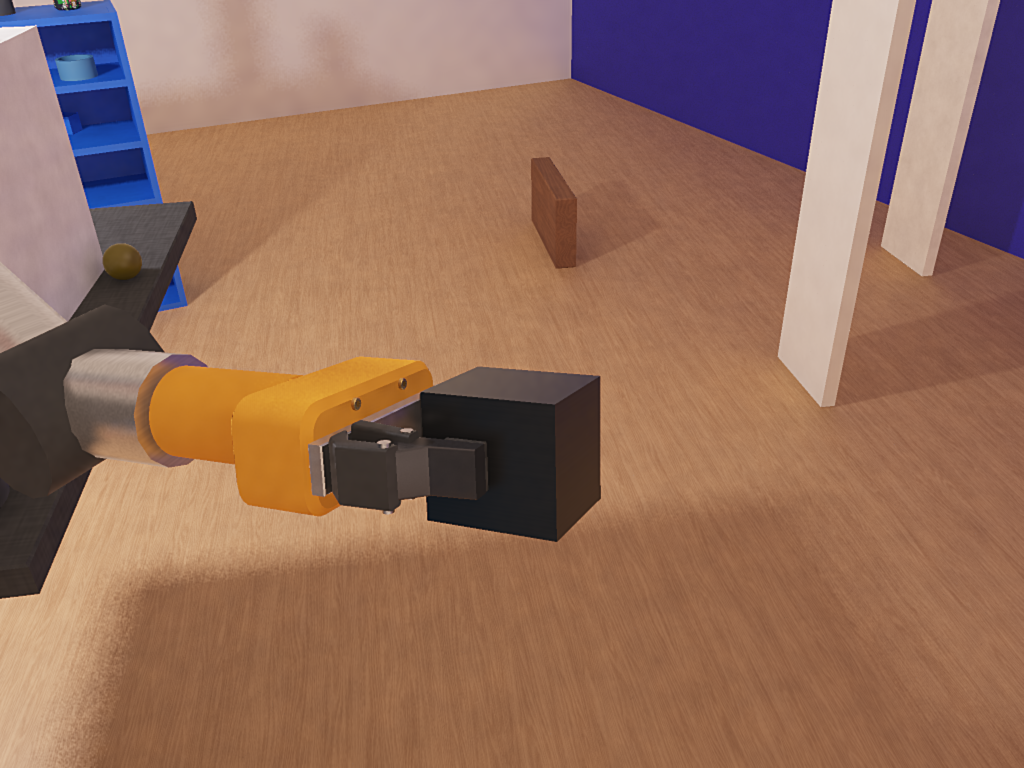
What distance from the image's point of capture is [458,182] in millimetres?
3498

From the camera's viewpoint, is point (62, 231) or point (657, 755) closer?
point (62, 231)

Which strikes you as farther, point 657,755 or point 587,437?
point 657,755

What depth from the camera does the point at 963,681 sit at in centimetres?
137.1

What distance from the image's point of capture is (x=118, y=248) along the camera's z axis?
3.315 feet

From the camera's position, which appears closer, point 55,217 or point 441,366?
point 55,217

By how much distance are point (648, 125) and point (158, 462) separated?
4048 millimetres

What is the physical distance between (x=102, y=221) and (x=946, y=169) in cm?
222.7

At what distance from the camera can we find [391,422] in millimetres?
347

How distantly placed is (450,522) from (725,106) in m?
3.883

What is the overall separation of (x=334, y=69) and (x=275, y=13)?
38.3 centimetres

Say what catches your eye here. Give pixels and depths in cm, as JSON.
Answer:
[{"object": "block", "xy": [522, 448], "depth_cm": 30.1}]

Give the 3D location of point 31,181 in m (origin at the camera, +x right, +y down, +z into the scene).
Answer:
(-0.486, -0.205, 0.883)

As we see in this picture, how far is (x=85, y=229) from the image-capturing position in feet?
3.327

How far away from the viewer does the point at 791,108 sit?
349.4 centimetres

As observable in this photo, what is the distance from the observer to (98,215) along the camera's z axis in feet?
4.021

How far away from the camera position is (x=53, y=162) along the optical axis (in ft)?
3.084

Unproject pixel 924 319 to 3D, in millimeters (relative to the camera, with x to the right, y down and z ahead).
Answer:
(1136, -178, 2407)
